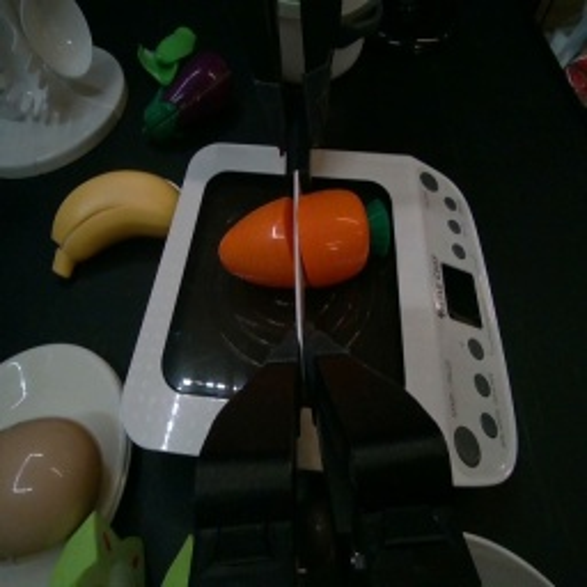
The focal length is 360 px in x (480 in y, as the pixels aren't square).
Depth reading at the white scale tray at 184,345?
A: 11.6 cm
B: 19.0 cm
B

What is the true 3D distance from the bowl at 28,390 to the egg at 35,471?
A: 3.0 cm
B: 6.2 cm
C: 13.0 cm
B

Where along the depth axis is the bowl at 28,390, counting from the camera?
A: 13.0 cm
B: 45.8 cm
C: 19.8 cm
D: 30.1 cm
C

Estimate how far from the lens the egg at 35,471 is.
A: 7.2 cm
B: 10.4 cm
C: 15.1 cm
C

How far does the camera sit from the surface at 407,56?
A: 40.7 cm
B: 12.6 cm
C: 7.1 cm
D: 22.7 cm
A

Is the surface at 230,44 farther from the camera than the surface at 560,400, or is it the other way around?
A: the surface at 230,44
B: the surface at 560,400
A

Range to the surface at 491,526?
A: 11.5 cm
B: 19.0 cm
B

